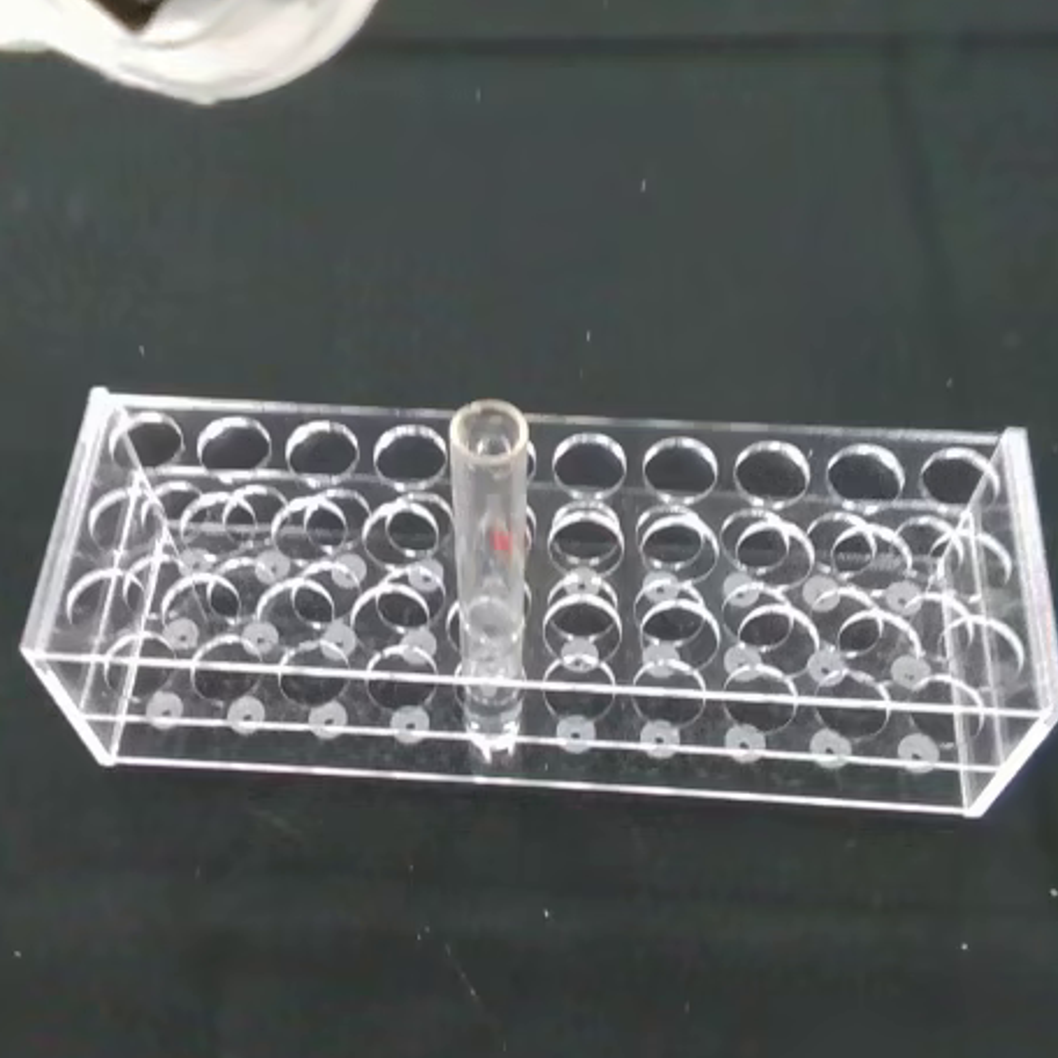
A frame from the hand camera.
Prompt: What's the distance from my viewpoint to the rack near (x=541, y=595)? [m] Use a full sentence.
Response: The rack near (x=541, y=595) lies at roughly 0.406 metres from the camera.

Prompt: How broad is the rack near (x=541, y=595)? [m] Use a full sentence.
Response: A gripper closing on the rack near (x=541, y=595) needs an opening of about 0.104 metres.

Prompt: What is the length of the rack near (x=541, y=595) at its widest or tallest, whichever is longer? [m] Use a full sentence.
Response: At full length, the rack near (x=541, y=595) measures close to 0.249 metres.

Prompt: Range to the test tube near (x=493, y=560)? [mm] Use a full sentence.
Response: The distance from the camera to the test tube near (x=493, y=560) is 319 millimetres.

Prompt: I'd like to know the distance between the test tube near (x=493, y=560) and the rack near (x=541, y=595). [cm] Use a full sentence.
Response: The Euclidean distance from the test tube near (x=493, y=560) to the rack near (x=541, y=595) measures 8.8 centimetres.

